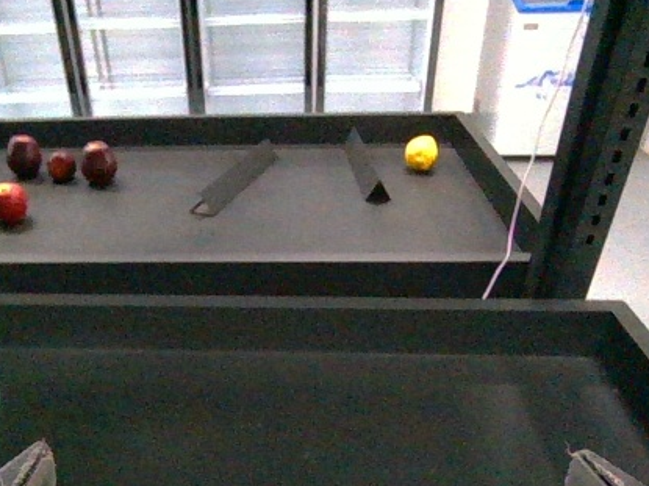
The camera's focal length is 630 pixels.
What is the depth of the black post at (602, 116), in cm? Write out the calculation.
Real size ≈ 8.5 cm
Edge pixels: (570, 105), (644, 131)
Size in pixels = √((644 - 570)² + (131 - 105)²) = 78 px
Depth = focal length · real size / size in pixels = 630 · 8.5 / 78 = 68.7 cm
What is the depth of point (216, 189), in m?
1.234
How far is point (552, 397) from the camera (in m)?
0.727
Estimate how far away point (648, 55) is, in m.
0.653
